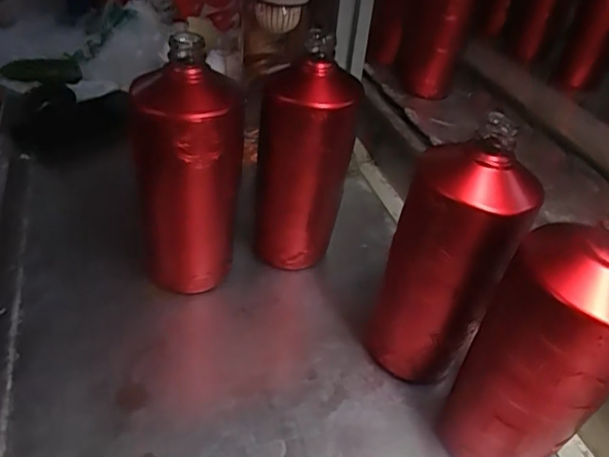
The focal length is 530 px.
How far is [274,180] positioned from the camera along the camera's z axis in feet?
1.701

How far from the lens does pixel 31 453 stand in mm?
353

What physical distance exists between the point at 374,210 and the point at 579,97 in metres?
0.546

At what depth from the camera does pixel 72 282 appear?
1.648ft

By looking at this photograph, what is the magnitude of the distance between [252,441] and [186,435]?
0.153ft

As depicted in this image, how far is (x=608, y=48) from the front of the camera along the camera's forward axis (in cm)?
91.1

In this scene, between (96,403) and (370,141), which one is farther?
(370,141)

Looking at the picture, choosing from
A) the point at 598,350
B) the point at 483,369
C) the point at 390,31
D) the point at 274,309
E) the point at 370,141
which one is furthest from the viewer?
the point at 390,31

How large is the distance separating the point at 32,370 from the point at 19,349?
2.3 centimetres

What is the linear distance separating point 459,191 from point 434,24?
538mm

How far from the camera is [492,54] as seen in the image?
1.113m

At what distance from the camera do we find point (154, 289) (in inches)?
19.57

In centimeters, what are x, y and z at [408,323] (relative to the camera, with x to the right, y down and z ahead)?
(8.1, 7.5, 41.9)

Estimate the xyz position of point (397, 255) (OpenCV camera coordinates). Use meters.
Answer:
(0.072, 0.021, 0.411)

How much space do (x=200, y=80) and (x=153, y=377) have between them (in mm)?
233

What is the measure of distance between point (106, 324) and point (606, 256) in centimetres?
38.2

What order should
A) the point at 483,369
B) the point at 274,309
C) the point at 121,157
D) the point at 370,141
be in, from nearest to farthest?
the point at 483,369
the point at 274,309
the point at 121,157
the point at 370,141

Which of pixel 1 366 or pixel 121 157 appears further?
pixel 121 157

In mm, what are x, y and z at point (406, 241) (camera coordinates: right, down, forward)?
(76, 9, 399)

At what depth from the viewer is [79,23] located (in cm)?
93.8

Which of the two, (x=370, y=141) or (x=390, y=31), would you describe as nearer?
(x=370, y=141)

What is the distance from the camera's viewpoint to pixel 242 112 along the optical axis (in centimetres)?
43.8

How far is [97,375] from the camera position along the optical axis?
41.2 cm
